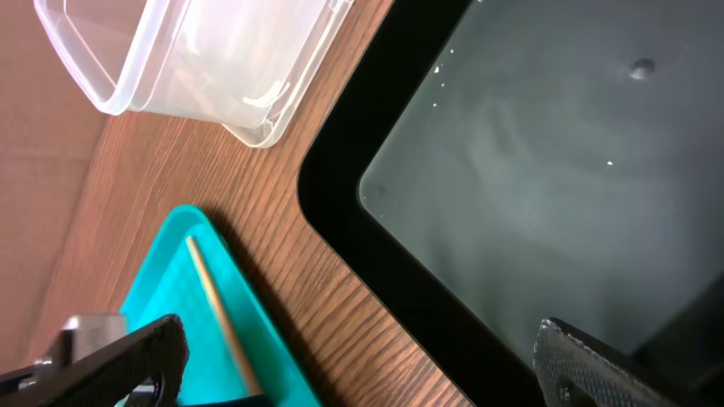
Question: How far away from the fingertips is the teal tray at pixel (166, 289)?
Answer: 0.302 m

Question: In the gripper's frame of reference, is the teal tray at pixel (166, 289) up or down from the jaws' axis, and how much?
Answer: down by 0.142 m

